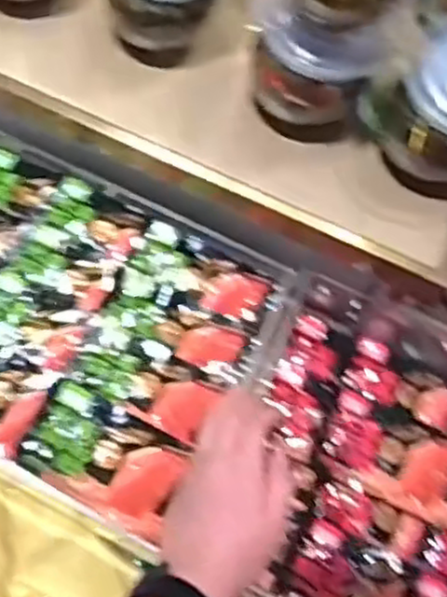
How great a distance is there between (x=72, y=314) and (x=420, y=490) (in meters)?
0.309

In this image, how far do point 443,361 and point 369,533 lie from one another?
0.157 metres

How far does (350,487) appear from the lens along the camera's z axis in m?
0.634

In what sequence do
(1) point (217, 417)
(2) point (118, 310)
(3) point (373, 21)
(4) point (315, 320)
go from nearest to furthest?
(3) point (373, 21), (1) point (217, 417), (2) point (118, 310), (4) point (315, 320)

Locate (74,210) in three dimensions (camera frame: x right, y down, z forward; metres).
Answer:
(-0.125, -0.075, 0.602)

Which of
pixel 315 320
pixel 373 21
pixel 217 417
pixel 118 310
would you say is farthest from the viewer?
pixel 315 320

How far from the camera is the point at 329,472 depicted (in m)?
0.636

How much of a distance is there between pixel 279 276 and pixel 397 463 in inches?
6.77

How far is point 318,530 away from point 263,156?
292 mm

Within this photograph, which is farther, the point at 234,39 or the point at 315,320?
the point at 315,320

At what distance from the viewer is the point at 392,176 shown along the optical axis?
0.555 metres

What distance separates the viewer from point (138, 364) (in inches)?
22.43

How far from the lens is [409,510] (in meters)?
0.632

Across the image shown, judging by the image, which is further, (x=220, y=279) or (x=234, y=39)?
(x=220, y=279)

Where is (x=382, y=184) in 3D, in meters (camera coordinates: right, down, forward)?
(0.114, -0.086, 0.555)

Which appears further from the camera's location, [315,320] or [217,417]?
[315,320]

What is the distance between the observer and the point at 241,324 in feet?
1.980

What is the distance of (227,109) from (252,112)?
1.9 cm

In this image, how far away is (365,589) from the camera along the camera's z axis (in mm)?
611

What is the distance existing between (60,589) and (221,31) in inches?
18.88

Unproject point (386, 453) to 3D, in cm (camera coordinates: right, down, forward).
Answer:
(12.6, 11.9, 63.3)

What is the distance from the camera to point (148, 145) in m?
0.549

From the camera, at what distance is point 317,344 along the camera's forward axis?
663mm
